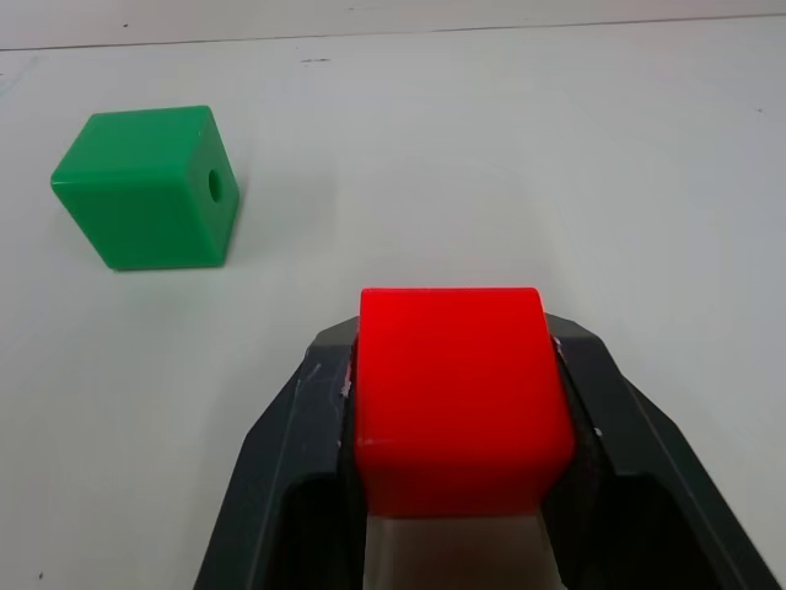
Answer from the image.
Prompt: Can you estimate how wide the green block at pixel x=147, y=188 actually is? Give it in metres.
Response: approx. 0.045 metres

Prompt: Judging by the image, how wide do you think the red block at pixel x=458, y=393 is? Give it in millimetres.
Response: approx. 28 millimetres

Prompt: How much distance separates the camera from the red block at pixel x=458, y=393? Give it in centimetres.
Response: approx. 6.5 centimetres

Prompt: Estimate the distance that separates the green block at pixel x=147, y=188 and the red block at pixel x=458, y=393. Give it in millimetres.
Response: approx. 84 millimetres

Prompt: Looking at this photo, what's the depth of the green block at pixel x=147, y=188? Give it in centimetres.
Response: approx. 10.6 centimetres

